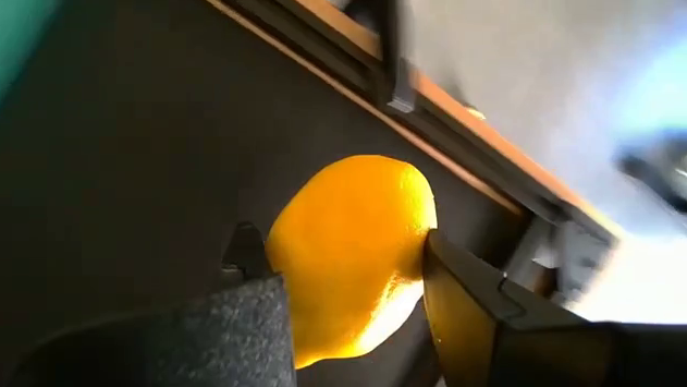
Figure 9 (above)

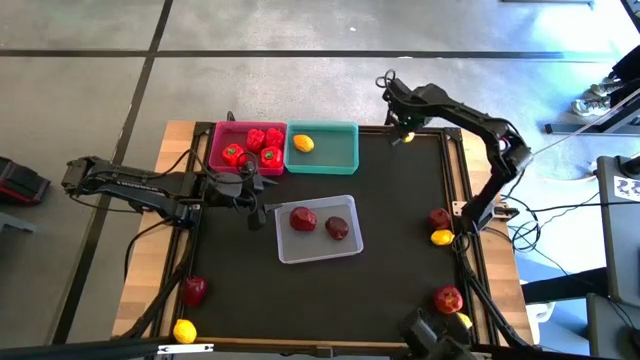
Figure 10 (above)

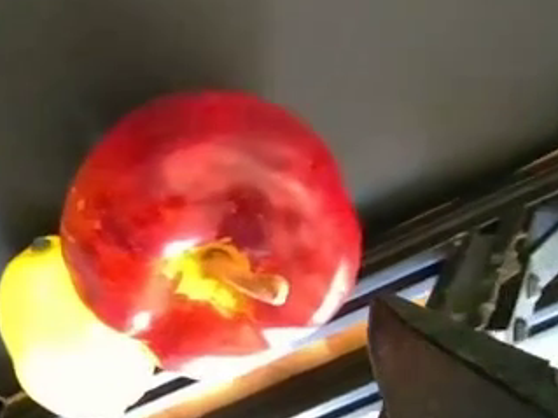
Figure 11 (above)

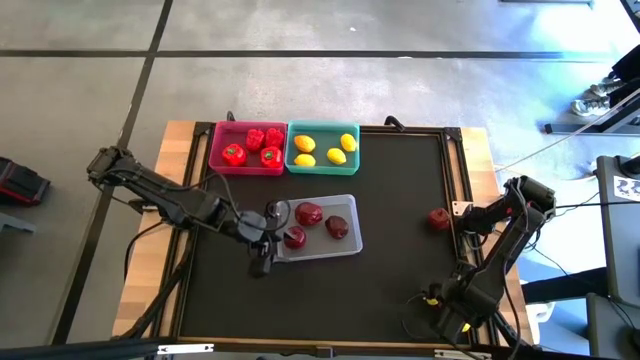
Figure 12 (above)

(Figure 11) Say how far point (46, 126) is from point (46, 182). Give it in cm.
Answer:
2.3 centimetres
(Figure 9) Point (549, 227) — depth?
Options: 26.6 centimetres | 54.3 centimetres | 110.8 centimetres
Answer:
26.6 centimetres
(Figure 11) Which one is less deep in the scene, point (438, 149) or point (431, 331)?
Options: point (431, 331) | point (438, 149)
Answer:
point (431, 331)
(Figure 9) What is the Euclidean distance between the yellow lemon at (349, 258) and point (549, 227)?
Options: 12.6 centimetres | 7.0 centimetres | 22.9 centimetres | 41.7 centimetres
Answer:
22.9 centimetres
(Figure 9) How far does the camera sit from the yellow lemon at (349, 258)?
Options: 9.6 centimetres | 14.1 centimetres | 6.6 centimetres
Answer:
9.6 centimetres
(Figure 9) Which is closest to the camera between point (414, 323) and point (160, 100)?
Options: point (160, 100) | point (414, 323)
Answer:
point (160, 100)
